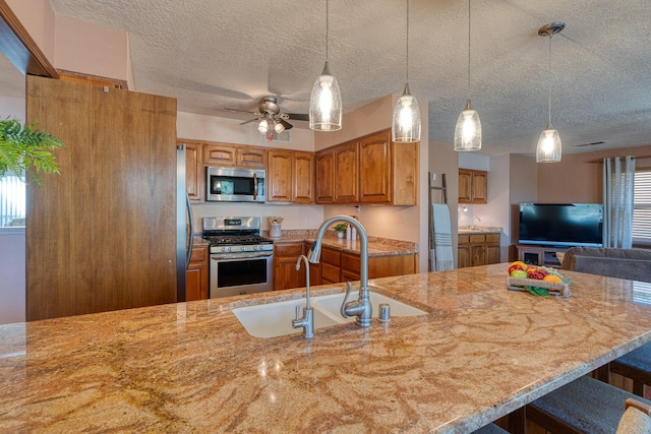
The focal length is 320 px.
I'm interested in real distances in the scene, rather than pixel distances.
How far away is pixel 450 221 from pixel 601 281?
2.70m

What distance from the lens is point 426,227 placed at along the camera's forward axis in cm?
327

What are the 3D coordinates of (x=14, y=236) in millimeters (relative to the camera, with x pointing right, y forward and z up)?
(-3141, 3223, -195)

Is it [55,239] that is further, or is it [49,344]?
[55,239]

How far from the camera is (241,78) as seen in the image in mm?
2840

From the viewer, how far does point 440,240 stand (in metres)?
4.30

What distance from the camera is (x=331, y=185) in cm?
421

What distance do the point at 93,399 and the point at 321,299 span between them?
3.35 ft

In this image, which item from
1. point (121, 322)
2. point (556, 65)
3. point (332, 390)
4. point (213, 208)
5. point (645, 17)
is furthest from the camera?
point (213, 208)

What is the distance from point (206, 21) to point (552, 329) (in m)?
2.38

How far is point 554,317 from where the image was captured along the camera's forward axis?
48.6 inches

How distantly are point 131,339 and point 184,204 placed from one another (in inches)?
43.0

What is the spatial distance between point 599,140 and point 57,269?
6748mm

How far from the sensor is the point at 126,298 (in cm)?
177

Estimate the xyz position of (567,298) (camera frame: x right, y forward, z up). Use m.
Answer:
(1.13, 1.50, -0.38)

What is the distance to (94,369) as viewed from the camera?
2.68 feet

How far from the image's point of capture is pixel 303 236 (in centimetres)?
472

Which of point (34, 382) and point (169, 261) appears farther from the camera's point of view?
point (169, 261)

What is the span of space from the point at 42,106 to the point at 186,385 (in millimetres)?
1680

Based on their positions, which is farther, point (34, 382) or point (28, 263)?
point (28, 263)

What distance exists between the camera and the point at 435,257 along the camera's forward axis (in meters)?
4.15

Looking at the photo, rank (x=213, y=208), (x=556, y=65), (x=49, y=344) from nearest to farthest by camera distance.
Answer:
(x=49, y=344) → (x=556, y=65) → (x=213, y=208)

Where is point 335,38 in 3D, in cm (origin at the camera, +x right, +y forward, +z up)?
(6, 212, 119)
